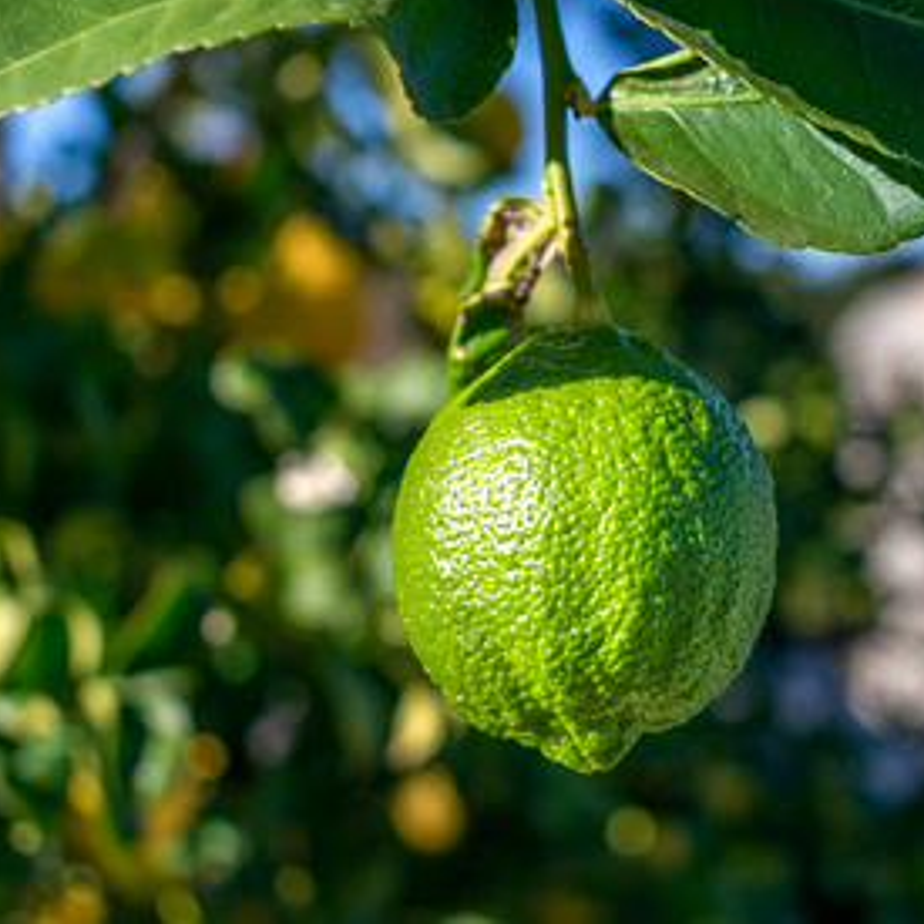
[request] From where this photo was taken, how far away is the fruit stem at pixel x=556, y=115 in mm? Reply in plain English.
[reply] From the viewpoint of this photo, the fruit stem at pixel x=556, y=115 is 320 millimeters away.
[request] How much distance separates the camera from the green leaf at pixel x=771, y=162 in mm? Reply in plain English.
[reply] The green leaf at pixel x=771, y=162 sits 316 millimeters from the camera.
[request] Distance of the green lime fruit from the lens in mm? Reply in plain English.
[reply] The depth at the green lime fruit is 312 millimeters.
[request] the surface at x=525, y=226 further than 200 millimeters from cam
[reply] Yes
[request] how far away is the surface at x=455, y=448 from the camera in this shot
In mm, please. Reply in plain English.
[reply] The surface at x=455, y=448 lies at roughly 320 millimeters from the camera.
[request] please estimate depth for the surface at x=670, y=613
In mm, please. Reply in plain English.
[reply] The depth of the surface at x=670, y=613 is 309 millimeters.
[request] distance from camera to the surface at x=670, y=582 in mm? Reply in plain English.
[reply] The camera is separated from the surface at x=670, y=582 by 309 millimeters.
